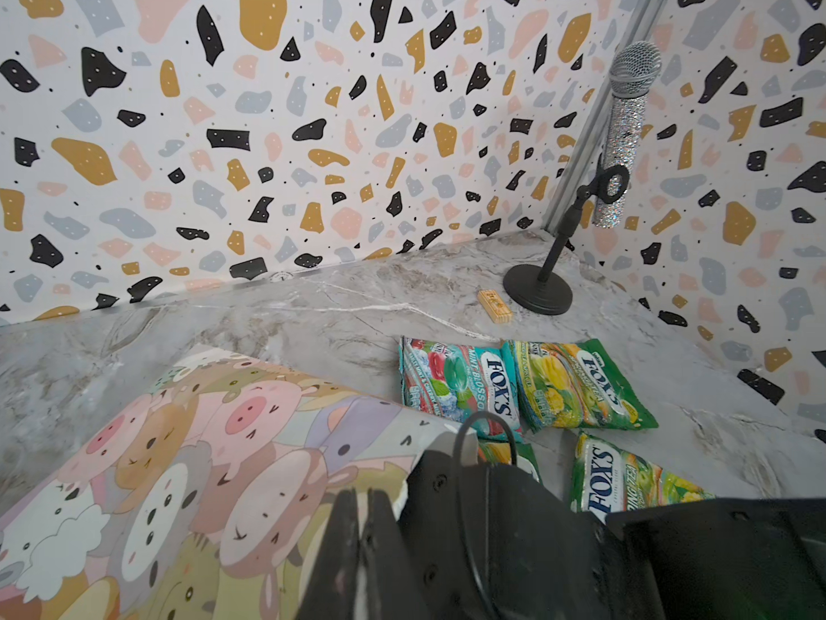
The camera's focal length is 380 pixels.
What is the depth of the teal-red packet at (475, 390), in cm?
47.3
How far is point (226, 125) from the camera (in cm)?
47.3
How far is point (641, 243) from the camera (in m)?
0.710
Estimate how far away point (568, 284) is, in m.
0.657
